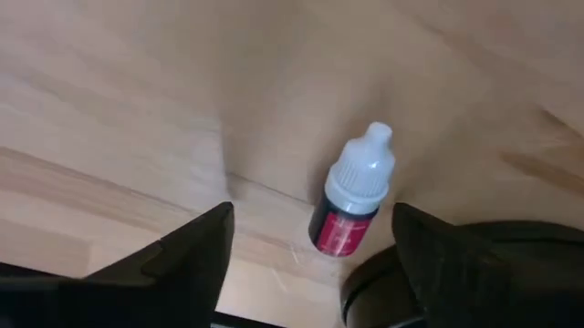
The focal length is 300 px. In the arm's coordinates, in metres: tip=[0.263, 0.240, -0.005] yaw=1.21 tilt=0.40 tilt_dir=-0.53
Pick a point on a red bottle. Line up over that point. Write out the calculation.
Red bottle: pixel (352, 202)
Where the gripper would land: (319, 211)
Offset right in the image ≈ 0.007 m
Offset up in the image ≈ 0.025 m
Image right, in the arm's axes = (cos(yaw), sin(yaw)) = (cos(1.21), sin(1.21)) = (0.353, 0.936)
Image up, in the arm's axes = (-sin(yaw), cos(yaw)) = (-0.936, 0.353)
Move = offset right · image right + offset up · image up = 0.007 · (0.353, 0.936) + 0.025 · (-0.936, 0.353) = (-0.021, 0.015) m
Goal = tip + move = (0.263, 0.240) + (-0.021, 0.015) = (0.242, 0.255) m
Length of the move = √((-0.021)² + 0.015²) = 0.026 m
Lined up before moving (within 0.02 m)? 0.026 ≥ 0.02, so no
